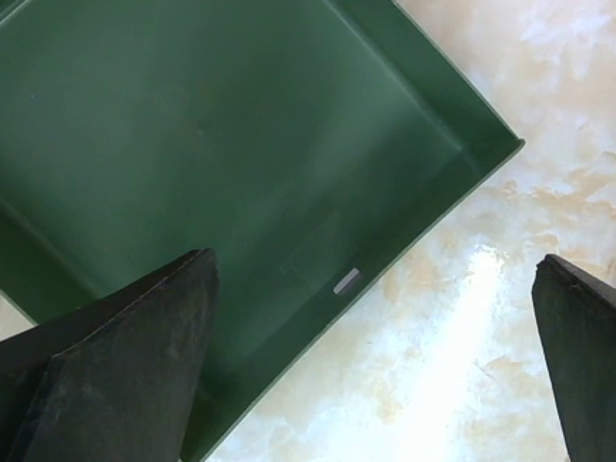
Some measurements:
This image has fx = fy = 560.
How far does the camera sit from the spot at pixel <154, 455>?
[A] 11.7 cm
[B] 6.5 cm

A

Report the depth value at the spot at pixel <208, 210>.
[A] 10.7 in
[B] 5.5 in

A

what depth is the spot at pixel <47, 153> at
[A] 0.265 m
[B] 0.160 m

A

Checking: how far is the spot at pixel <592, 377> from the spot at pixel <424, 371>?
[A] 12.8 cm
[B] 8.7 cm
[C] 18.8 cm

C

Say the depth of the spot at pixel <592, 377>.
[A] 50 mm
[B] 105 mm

B

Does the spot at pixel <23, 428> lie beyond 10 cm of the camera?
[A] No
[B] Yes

A

